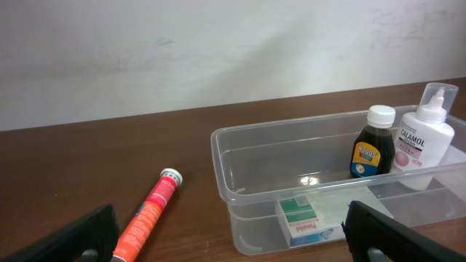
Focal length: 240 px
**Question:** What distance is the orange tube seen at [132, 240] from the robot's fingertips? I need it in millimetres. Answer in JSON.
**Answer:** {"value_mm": 216}

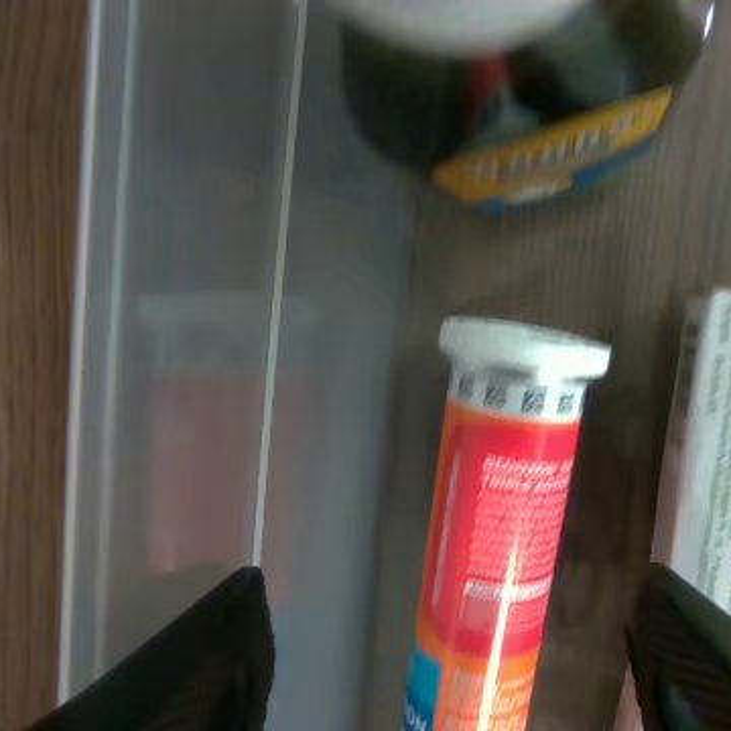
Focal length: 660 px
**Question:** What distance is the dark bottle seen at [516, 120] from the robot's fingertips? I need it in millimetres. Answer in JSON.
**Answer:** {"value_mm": 67}

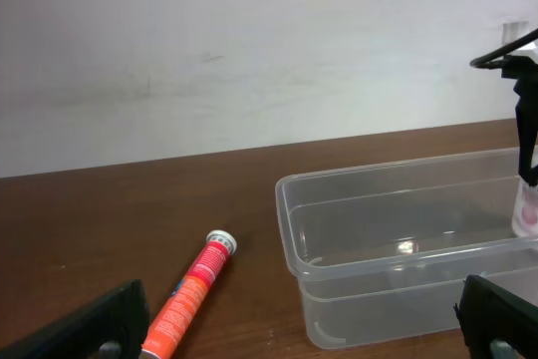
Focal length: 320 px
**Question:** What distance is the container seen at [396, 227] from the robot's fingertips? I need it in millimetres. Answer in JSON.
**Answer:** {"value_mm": 284}

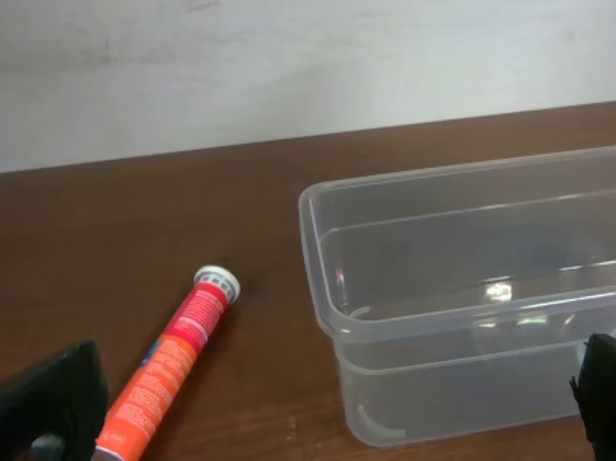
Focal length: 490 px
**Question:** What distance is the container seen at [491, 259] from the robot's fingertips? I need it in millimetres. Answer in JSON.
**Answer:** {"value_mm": 286}

